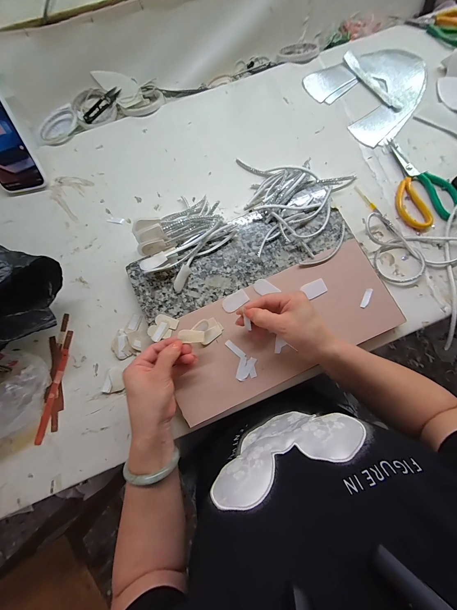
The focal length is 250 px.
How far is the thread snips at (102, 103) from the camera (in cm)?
51.3
